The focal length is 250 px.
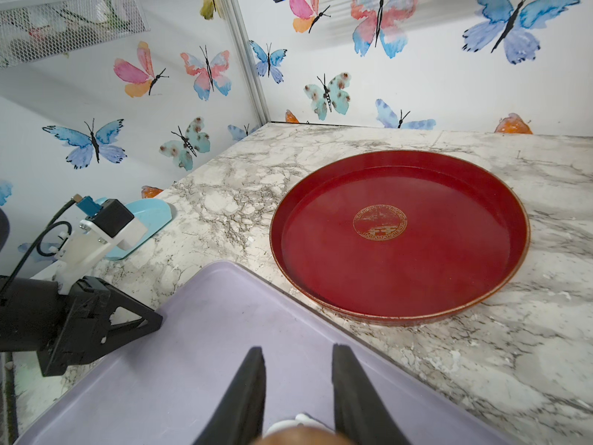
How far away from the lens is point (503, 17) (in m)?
0.39

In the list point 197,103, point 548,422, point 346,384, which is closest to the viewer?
point 346,384

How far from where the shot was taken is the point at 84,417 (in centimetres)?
24.4

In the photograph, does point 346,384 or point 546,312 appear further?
point 546,312

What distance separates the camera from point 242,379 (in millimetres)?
76

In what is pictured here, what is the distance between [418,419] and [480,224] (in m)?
0.22

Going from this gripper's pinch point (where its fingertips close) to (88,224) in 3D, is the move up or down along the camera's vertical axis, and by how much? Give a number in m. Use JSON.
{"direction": "up", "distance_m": 0.048}

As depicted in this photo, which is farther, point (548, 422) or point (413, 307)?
point (413, 307)

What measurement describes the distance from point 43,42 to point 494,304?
0.63 m

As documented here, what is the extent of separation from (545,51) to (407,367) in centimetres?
48.3

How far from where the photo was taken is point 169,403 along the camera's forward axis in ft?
0.78

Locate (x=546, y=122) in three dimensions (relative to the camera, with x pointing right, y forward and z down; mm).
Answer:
(414, 417, -155)

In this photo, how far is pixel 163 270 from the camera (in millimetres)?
387

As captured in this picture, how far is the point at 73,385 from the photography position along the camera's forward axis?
263 mm

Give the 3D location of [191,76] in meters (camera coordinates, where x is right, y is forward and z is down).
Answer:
(-0.284, 0.666, -0.369)

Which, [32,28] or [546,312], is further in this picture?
[32,28]

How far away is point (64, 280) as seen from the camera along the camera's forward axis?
24.5cm

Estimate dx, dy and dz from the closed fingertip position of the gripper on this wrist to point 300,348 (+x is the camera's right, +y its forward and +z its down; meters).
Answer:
(0.004, 0.149, 0.065)

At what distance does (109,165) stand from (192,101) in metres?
0.26

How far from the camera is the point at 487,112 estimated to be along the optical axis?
0.46m

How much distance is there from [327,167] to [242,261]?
8.48 inches

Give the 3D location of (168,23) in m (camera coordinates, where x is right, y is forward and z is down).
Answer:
(-0.312, 0.599, -0.452)

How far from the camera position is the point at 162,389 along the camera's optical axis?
24.7 cm

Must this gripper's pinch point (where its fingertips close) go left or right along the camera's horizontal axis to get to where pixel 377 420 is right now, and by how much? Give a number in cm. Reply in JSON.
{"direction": "right", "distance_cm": 2.1}

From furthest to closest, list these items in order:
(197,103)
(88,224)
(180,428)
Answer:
(197,103) > (88,224) > (180,428)

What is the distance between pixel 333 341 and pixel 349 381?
180mm

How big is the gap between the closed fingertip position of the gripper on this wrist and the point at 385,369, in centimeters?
15.5
